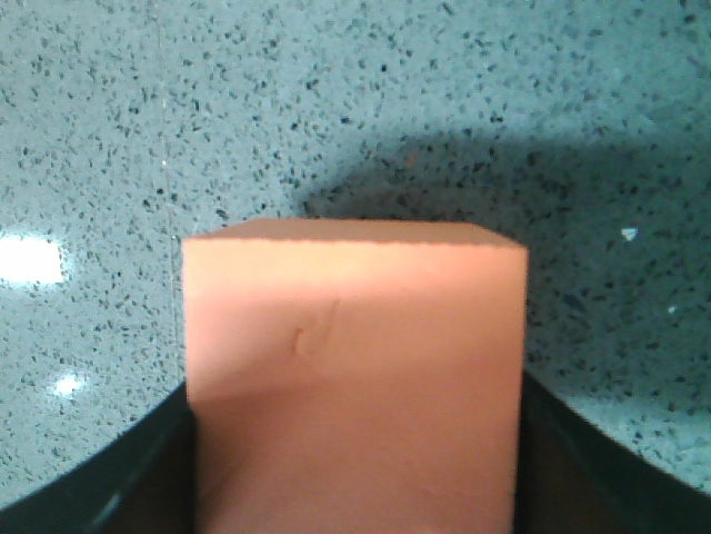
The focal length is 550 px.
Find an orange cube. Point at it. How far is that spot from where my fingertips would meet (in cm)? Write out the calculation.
Where the fingertips would meet: at (366, 404), depth ~ 11.7 cm
Orange cube: at (353, 377), depth ~ 9.6 cm
Forward = object depth - fingertip depth = 9.6 - 11.7 = -2.1 cm
Right of the fingertips ~ -0.3 cm
Down from the fingertips ~ -1.0 cm
Distance = sqrt(forward**2 + right**2 + down**2) = sqrt((-2.1)**2 + (-0.3)**2 + (-1.0)**2) = 2.3 cm
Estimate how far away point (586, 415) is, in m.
0.150
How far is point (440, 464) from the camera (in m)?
0.096
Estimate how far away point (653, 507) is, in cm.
6.4
